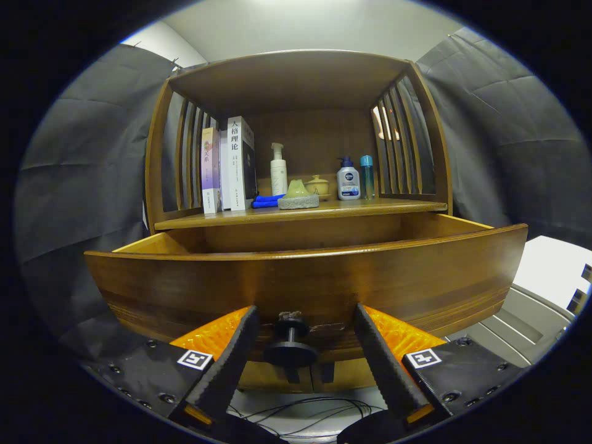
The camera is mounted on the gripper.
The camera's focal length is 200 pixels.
(1) Quick one: depth of the surface at (331, 293)? Use a full sentence.
Solution: In camera coordinates, the surface at (331, 293) has a depth of 132 millimetres.
(2) Say how much deeper the surface at (204, 101) sits than the surface at (454, 316). Use a full sentence.
Solution: The distance from the camera to the surface at (204, 101) exceeds that to the surface at (454, 316) by 287 millimetres.
(3) please estimate depth for the surface at (345, 301)
Use a full sentence.
Solution: The surface at (345, 301) lies at roughly 133 millimetres from the camera.
(4) The surface at (435, 126) and the surface at (184, 170): which is further from the camera? Use a full sentence.
Solution: In this photo, of the surface at (435, 126) and the surface at (184, 170), the more distant one is the surface at (184, 170).
(5) Where along the depth axis is the surface at (406, 202), counting from the camera? Use a full sentence.
Solution: From where the picture was taken, the surface at (406, 202) is about 327 millimetres away.
(6) Judging from the image, how far is the surface at (454, 316) from the surface at (345, 301)? Use a full sentence.
Solution: The surface at (454, 316) and the surface at (345, 301) are 129 millimetres apart.
(7) Find the distance between the surface at (406, 202) and the surface at (331, 293). Use a full sentence.
Solution: Taking depth into account, the surface at (406, 202) and the surface at (331, 293) are 281 millimetres apart.
